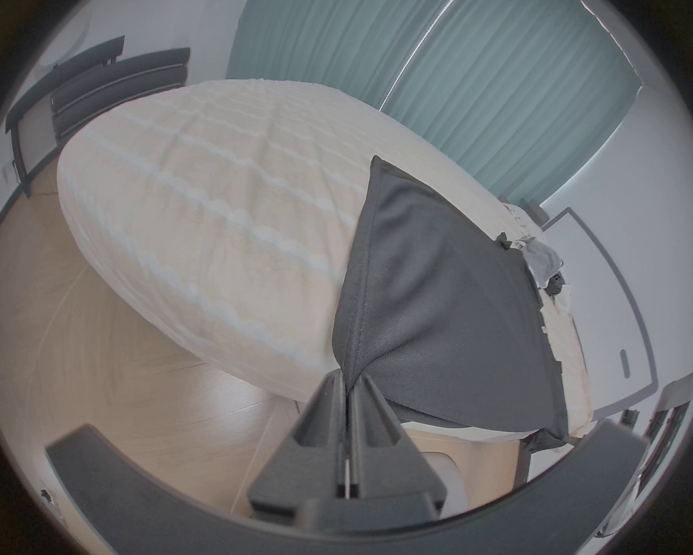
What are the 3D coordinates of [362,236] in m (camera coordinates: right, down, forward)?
(0.017, -0.043, 0.191)

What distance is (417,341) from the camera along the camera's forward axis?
161 millimetres

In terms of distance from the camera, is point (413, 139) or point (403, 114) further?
point (403, 114)

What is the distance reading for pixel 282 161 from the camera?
0.215m

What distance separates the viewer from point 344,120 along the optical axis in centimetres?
44.4

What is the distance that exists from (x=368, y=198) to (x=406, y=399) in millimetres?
227

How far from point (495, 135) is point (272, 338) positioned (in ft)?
6.424

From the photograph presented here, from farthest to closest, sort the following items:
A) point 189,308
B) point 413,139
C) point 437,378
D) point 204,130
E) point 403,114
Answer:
point 403,114 → point 413,139 → point 204,130 → point 437,378 → point 189,308

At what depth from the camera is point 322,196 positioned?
8.27 inches

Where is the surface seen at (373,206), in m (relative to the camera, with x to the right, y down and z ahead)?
(0.035, -0.089, 0.224)

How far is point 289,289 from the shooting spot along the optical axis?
14.1 cm

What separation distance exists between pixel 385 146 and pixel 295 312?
0.504 m

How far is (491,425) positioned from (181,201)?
0.403 meters

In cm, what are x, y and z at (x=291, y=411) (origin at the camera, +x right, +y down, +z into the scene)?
(-14.7, 35.8, 42.7)

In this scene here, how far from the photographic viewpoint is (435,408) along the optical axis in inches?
5.40

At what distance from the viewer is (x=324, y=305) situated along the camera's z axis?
14.7cm

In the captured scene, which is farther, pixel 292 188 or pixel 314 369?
pixel 292 188

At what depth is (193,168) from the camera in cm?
14.8

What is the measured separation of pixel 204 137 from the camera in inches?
6.99

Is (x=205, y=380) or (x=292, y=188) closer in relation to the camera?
(x=292, y=188)

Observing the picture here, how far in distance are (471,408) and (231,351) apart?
0.801 feet

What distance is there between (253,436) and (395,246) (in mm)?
540

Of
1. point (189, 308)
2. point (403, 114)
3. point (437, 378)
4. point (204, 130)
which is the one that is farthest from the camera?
point (403, 114)
